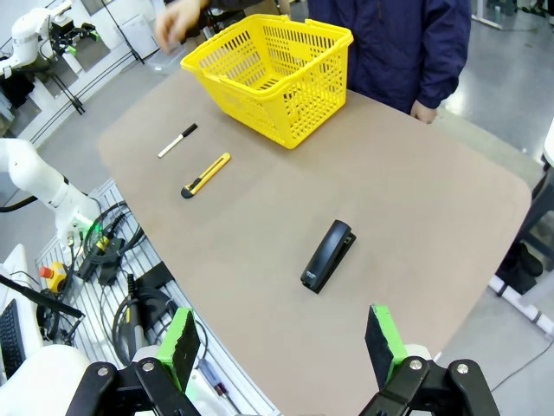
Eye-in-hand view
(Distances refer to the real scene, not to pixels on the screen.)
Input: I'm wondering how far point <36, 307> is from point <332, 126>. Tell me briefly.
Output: About 1115 mm apart.
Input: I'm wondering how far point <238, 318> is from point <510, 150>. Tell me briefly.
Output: About 1871 mm apart.
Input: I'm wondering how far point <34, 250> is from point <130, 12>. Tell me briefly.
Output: About 3354 mm apart.
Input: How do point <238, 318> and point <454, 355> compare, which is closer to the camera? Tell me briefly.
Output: Point <238, 318> is in front.
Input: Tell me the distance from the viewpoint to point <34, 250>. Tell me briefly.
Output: Estimated at 2313 mm.
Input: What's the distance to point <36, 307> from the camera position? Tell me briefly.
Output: I'd say 840 mm.
